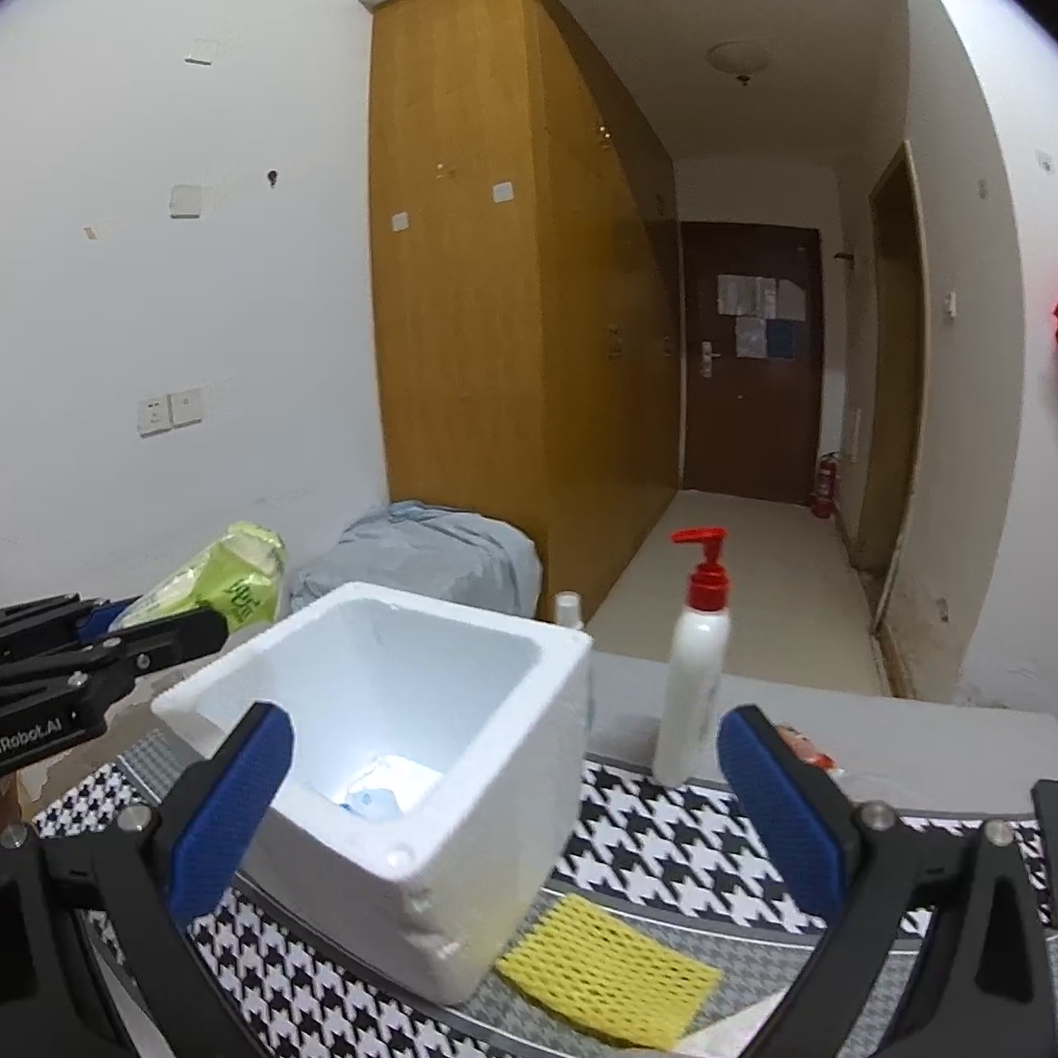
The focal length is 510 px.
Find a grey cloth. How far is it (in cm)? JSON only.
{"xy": [468, 559], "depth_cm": 134.0}
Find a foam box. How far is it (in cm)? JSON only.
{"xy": [450, 709], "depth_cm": 31.7}
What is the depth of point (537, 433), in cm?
137.2
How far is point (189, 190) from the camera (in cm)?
79.6
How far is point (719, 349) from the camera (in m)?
3.141
